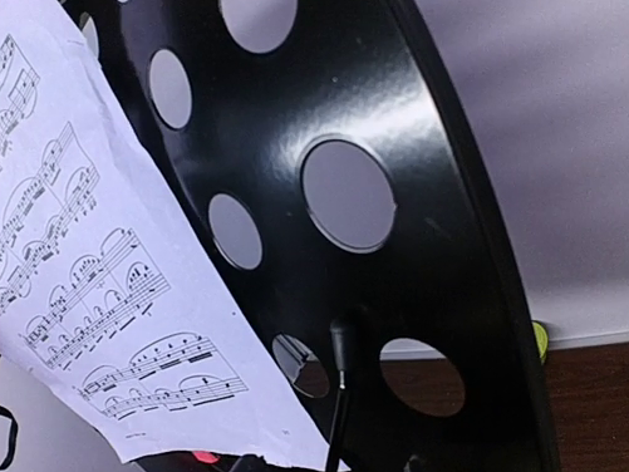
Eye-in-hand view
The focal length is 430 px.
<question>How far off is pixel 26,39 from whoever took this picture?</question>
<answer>11.9 centimetres</answer>
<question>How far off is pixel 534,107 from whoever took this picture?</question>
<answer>46.9 centimetres</answer>
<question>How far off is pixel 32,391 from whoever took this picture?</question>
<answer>64.3 centimetres</answer>
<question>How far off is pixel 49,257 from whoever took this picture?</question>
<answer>16.7 centimetres</answer>
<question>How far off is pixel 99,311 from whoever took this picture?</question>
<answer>17.2 centimetres</answer>
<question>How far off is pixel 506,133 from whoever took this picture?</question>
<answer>51.0 centimetres</answer>
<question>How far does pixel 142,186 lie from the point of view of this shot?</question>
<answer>13.5 centimetres</answer>
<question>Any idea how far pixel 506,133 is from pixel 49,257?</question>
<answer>52.6 centimetres</answer>
